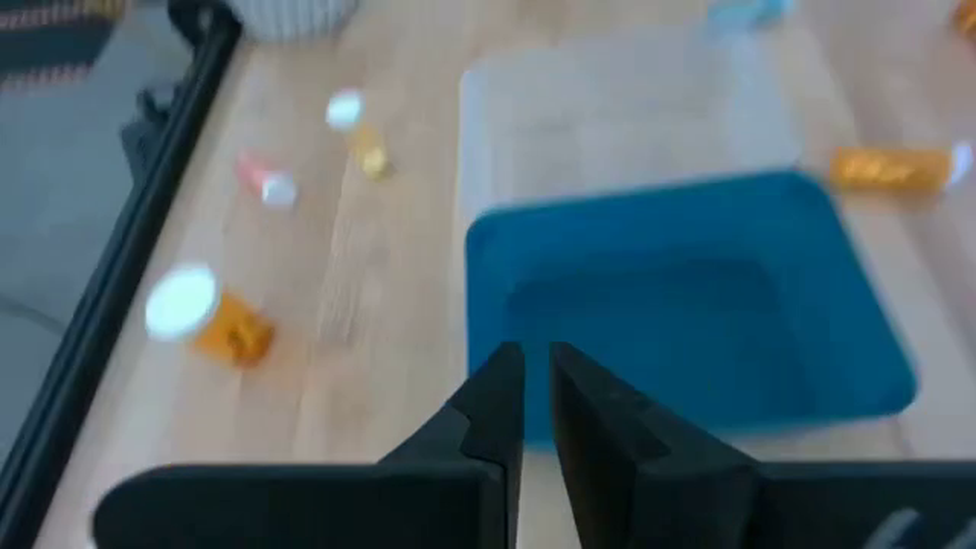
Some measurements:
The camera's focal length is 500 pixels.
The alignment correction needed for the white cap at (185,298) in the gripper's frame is 190 mm left and 53 mm down.
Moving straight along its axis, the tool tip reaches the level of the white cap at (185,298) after 168 mm.
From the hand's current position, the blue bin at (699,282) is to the right.
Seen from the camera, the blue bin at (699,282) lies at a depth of 300 mm.
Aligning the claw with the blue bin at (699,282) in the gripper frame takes 115 mm right and 49 mm down.
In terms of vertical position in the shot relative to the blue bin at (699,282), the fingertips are further down.
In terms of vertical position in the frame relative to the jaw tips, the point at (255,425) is further down.
